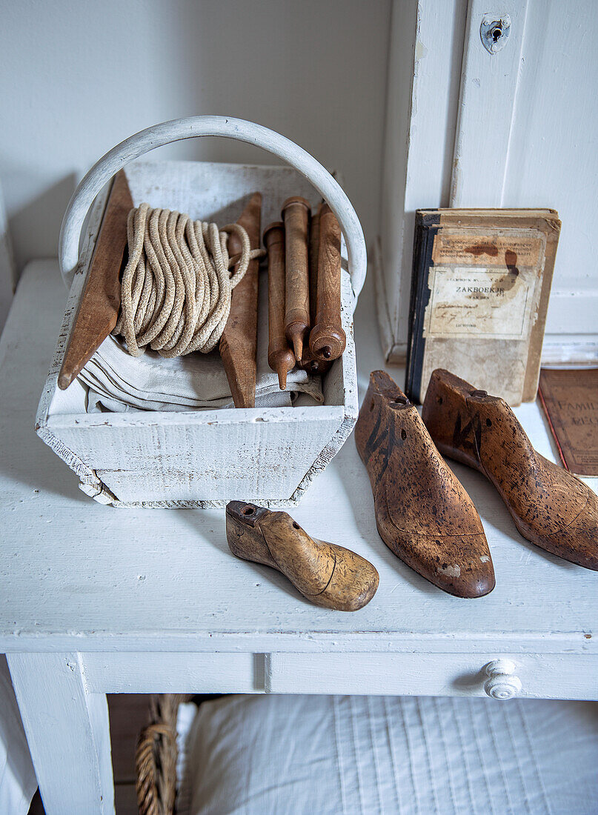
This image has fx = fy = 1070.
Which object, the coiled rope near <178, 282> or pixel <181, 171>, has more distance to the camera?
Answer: Pixel <181, 171> is further.
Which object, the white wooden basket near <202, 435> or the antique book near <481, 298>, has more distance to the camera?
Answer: The antique book is further.
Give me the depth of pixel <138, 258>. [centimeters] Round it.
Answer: Looks like 101 centimeters.
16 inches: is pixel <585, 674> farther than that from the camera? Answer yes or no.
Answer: yes
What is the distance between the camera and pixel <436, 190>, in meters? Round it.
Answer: The depth is 1.09 meters.
